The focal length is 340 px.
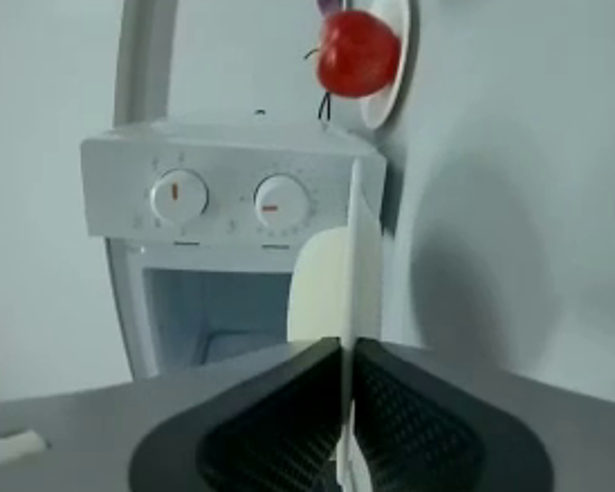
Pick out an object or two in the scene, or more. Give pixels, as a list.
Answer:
- plate (358, 257)

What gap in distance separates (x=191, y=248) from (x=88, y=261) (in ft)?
4.272

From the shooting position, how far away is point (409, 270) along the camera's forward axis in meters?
0.253

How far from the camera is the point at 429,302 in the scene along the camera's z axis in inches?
8.66

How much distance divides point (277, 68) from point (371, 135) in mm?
1086

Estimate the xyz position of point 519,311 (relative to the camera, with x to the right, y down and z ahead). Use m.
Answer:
(0.091, 0.032, 0.132)

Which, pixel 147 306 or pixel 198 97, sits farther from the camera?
pixel 198 97

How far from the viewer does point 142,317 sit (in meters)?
0.339

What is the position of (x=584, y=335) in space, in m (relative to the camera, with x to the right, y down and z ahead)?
(0.094, 0.036, 0.096)

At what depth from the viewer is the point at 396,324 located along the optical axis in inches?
10.99

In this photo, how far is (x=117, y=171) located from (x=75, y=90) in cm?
122.4

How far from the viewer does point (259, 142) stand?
0.854 feet

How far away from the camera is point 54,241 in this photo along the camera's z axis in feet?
4.232

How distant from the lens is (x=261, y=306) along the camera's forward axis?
0.658 metres

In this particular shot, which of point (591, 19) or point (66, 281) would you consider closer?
point (591, 19)

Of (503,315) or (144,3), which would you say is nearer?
(503,315)

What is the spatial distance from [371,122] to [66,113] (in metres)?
1.319

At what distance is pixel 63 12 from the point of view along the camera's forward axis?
0.964 m
